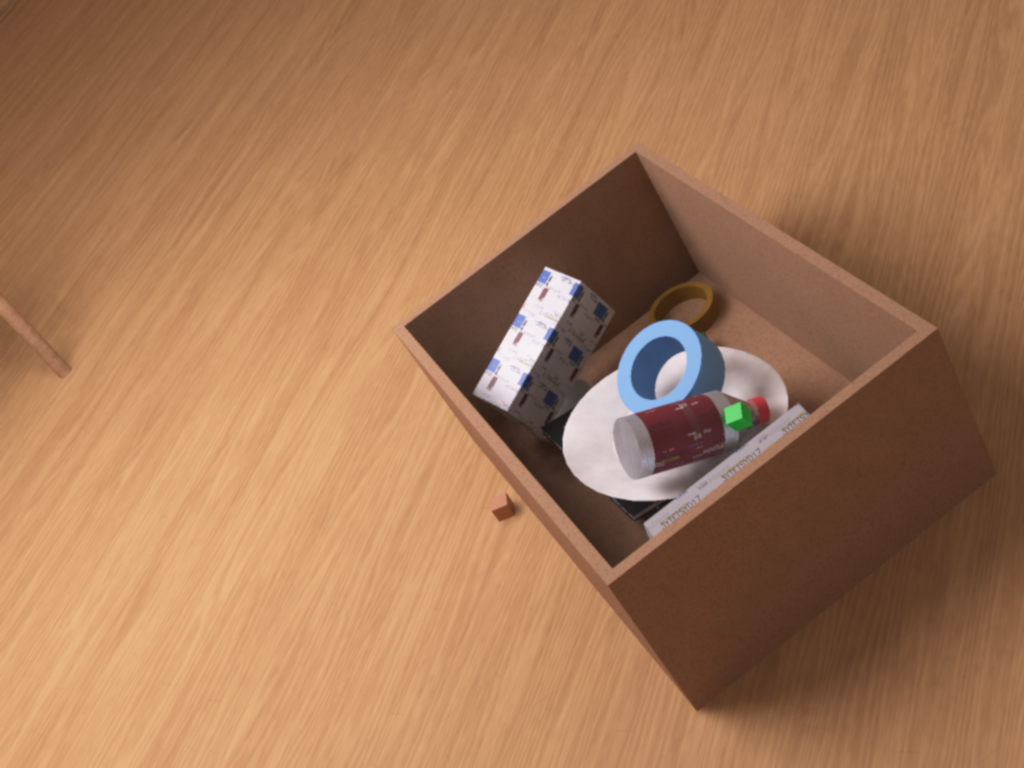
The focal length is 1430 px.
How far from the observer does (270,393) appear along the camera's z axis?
227.9cm

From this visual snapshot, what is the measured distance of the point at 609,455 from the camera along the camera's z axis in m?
1.620

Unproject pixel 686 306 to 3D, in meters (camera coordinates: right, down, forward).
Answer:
(0.235, -0.104, 1.930)

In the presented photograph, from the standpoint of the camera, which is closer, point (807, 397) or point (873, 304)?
point (873, 304)

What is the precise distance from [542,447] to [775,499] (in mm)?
533

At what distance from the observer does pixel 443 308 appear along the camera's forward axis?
1.826m

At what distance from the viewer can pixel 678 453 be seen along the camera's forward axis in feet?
4.928

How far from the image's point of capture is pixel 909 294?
174.7 cm

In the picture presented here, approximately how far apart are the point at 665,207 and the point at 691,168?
0.286 m

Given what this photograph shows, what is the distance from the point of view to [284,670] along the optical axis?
180.9cm

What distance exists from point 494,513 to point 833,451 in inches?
21.36

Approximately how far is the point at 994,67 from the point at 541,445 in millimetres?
821

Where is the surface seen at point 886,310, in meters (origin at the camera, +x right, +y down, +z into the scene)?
(0.371, -0.073, 1.419)

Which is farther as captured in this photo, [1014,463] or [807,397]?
[807,397]

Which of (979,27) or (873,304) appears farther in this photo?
(979,27)

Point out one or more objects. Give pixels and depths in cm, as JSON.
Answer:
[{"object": "bottle", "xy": [681, 433], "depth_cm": 150.0}]

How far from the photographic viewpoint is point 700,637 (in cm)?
142.2

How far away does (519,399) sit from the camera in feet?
5.778
